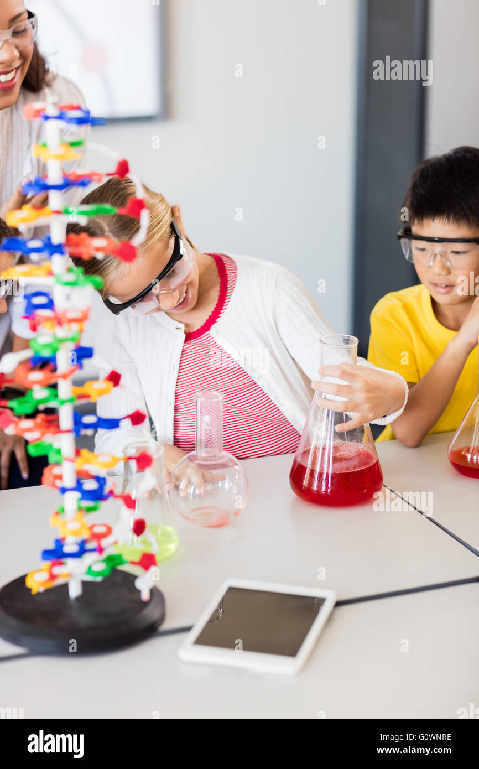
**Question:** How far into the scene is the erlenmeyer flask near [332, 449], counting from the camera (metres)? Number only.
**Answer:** 1.550

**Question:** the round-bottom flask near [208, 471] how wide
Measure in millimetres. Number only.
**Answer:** 86

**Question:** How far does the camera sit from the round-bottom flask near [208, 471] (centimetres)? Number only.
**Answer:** 150.2

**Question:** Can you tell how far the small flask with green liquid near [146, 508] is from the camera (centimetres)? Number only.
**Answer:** 139.9

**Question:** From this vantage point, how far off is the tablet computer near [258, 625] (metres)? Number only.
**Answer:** 1.320

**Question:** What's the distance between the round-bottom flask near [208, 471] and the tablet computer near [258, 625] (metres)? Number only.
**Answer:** 0.243

